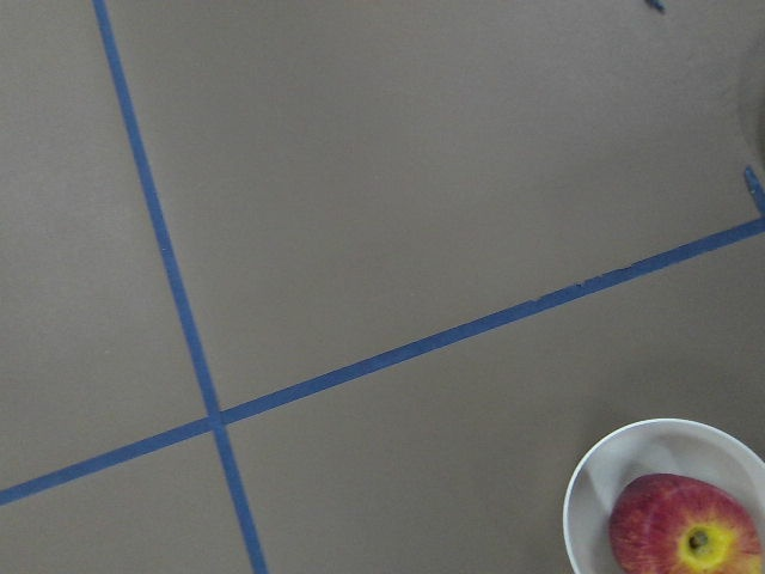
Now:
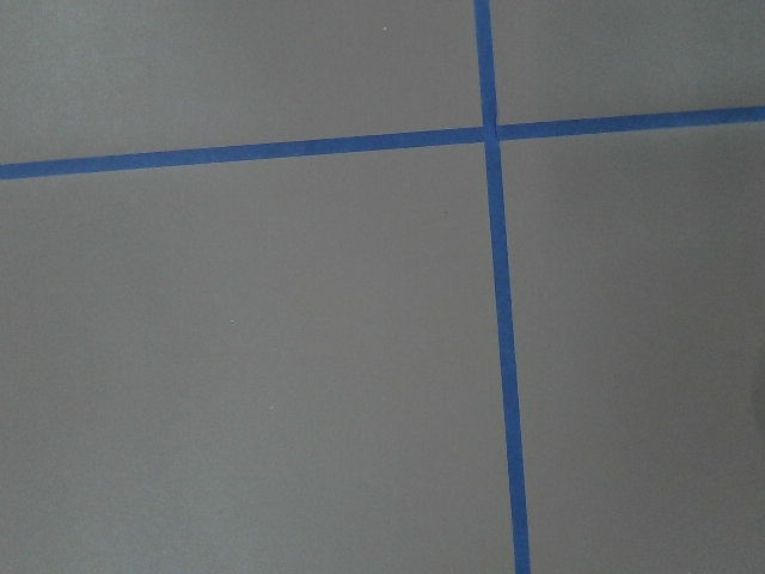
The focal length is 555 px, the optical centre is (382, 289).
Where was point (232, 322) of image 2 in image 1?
out of view
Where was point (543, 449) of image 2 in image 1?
out of view
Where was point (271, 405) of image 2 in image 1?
out of view
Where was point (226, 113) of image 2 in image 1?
out of view
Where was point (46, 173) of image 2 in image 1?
out of view
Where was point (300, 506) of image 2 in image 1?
out of view
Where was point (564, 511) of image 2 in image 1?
out of view
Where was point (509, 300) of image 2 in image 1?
out of view
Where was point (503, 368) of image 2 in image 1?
out of view
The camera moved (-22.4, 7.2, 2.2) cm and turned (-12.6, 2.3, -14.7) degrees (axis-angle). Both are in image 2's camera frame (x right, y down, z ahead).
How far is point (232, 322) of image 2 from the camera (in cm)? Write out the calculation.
Same point in image 1: out of view, so can't triangulate
Depth ≈ 36.2 cm
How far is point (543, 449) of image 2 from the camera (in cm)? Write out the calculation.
Same point in image 1: out of view, so can't triangulate
Depth ≈ 35.7 cm
